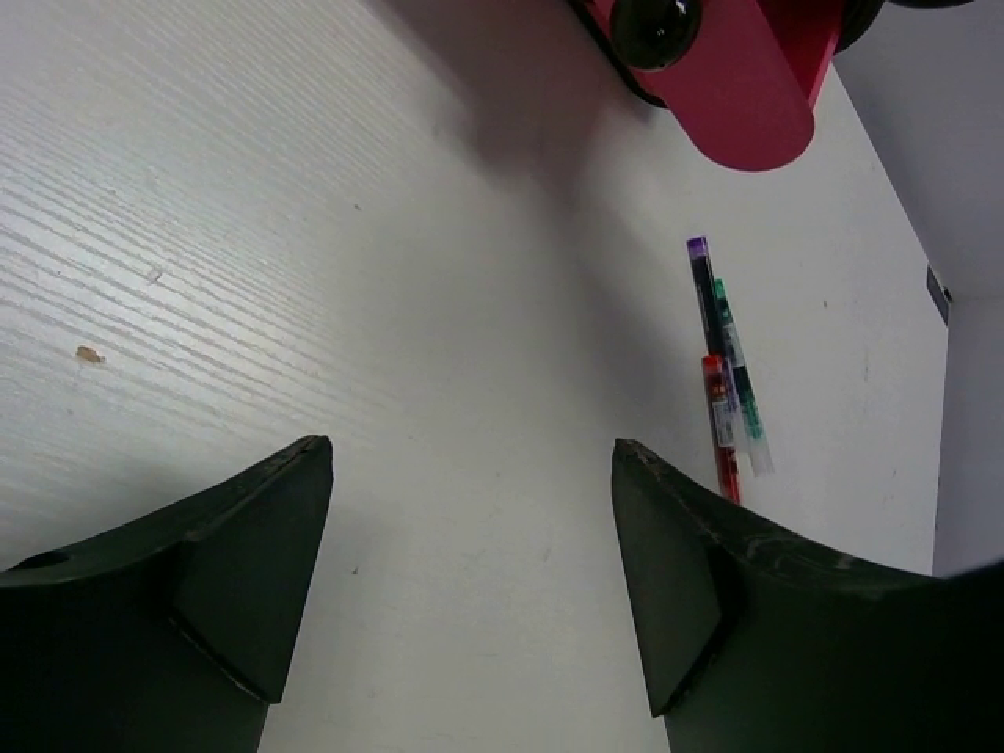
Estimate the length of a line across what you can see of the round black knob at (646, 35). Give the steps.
Real size ~ 2.8 cm
Endpoints: (611, 35), (695, 35)
Apparent size = 695 - 611 = 84 px
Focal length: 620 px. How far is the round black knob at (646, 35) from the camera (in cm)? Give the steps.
Depth = focal length * real size / apparent size = 620 * 2.8 / 84 = 20.7 cm
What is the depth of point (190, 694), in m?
0.082
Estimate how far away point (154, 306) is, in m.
0.181
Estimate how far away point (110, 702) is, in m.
0.068
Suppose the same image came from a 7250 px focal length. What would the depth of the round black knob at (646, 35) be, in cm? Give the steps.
Depth = focal length * real size / apparent size = 7250 * 2.8 / 84 = 241.7 cm
